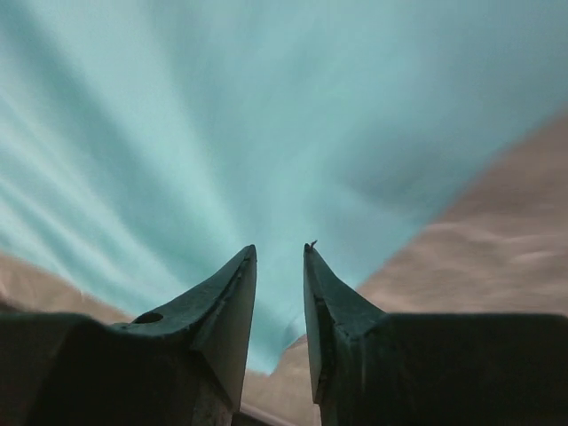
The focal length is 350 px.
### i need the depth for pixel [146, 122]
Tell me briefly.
Pixel [146, 122] has a depth from the camera of 19 cm.

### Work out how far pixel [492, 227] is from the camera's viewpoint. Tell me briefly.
In this image, the depth of pixel [492, 227] is roughly 18 cm.

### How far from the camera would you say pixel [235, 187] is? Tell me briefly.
The distance from the camera to pixel [235, 187] is 20 cm.

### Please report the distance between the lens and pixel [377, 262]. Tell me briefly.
Looking through the camera, pixel [377, 262] is about 21 cm away.

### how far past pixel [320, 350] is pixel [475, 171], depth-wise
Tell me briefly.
Along the optical axis, pixel [475, 171] is offset behind pixel [320, 350] by 10 cm.

